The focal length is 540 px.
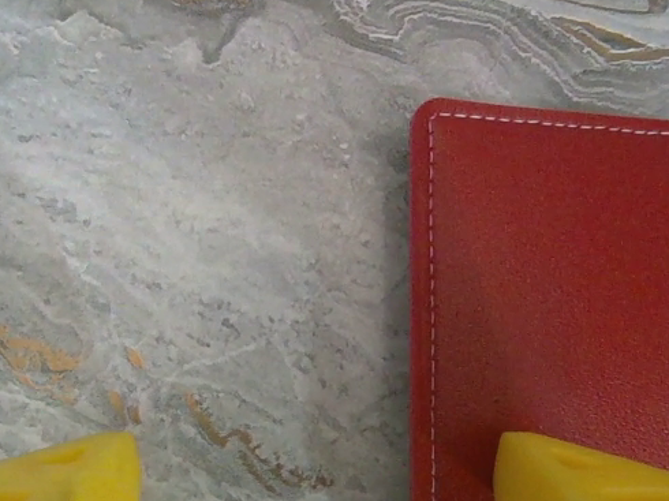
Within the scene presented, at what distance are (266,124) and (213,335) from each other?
0.044 m

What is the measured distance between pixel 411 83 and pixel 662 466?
0.090 meters

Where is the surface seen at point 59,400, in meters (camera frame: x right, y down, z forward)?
(-0.053, 0.029, 0.100)

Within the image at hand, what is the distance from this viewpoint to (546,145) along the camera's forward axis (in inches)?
4.23

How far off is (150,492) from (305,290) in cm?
4.9

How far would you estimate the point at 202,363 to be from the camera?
0.340ft

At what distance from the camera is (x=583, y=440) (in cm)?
10.1

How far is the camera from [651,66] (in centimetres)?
12.3

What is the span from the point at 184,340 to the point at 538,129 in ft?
0.266

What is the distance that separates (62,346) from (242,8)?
0.256ft

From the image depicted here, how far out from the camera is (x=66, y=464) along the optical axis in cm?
7.6

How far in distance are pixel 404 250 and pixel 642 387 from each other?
52 millimetres

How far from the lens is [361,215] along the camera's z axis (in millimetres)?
111

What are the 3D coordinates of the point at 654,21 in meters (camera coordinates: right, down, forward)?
(0.072, -0.052, 0.124)

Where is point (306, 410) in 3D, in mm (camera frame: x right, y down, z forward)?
(-6, 31, 105)

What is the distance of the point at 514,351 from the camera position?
101mm

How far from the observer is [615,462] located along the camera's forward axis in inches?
3.06

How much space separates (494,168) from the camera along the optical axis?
0.106 meters
